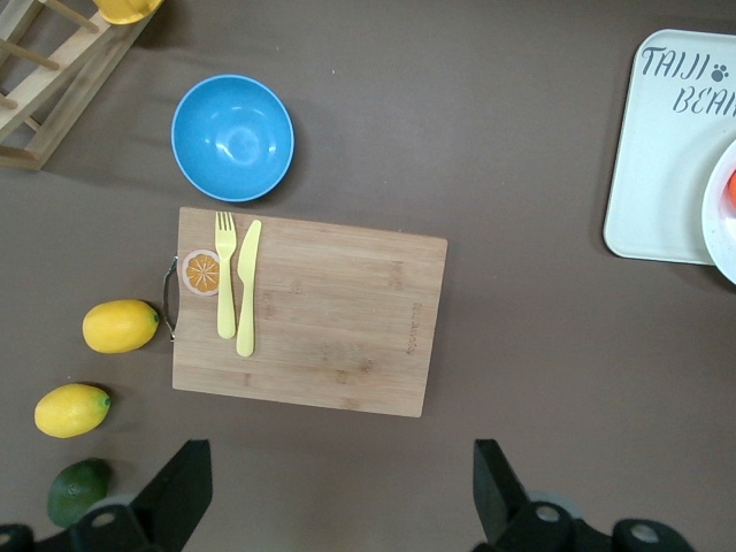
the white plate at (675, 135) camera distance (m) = 0.54
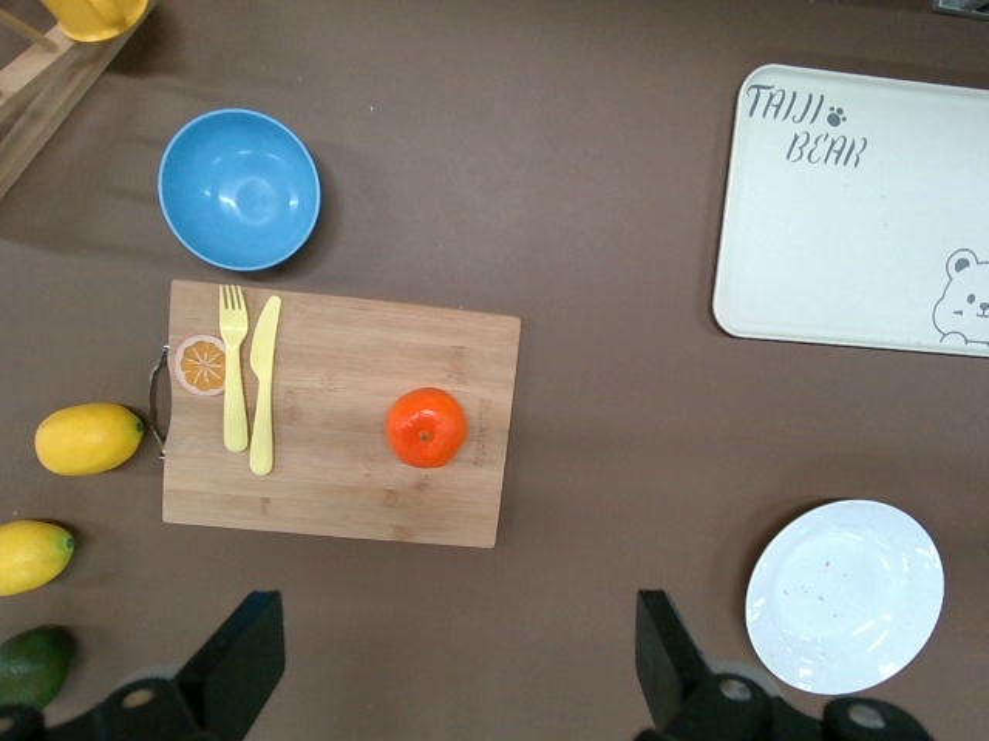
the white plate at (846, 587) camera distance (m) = 0.67
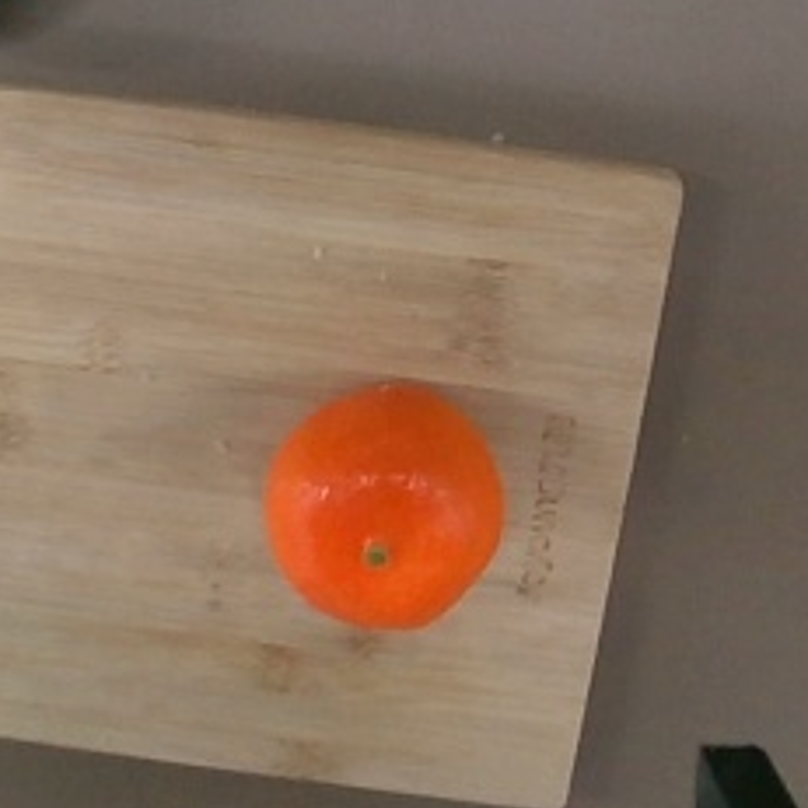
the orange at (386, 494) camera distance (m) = 0.41
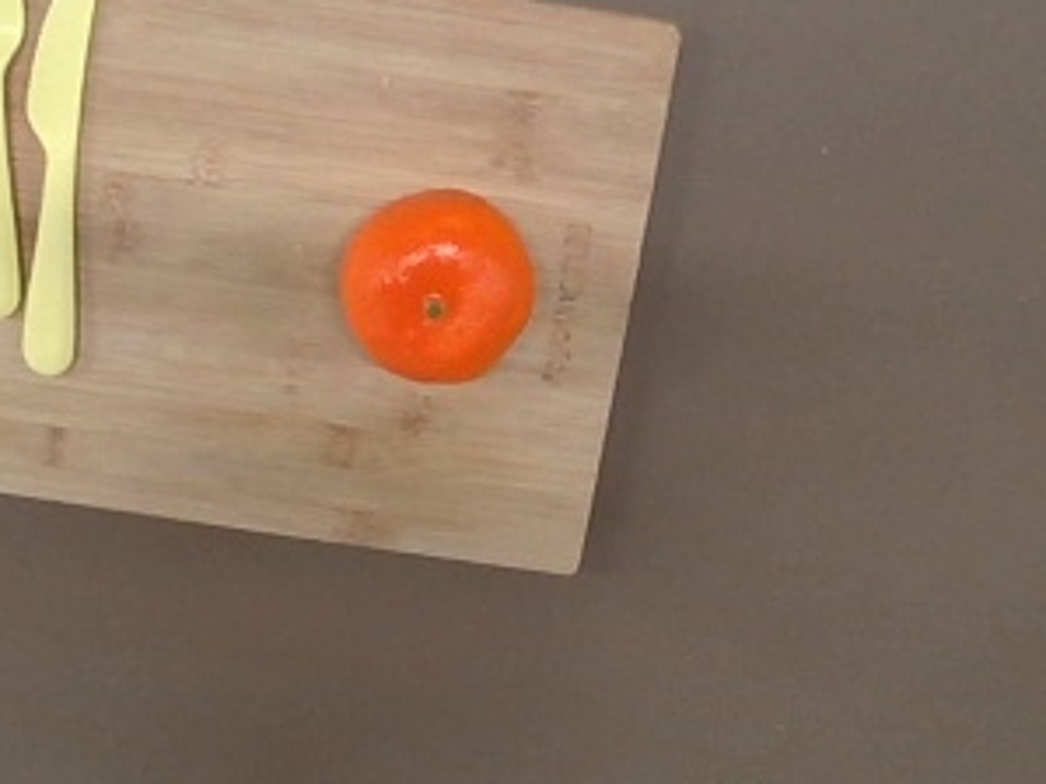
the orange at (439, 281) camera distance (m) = 0.51
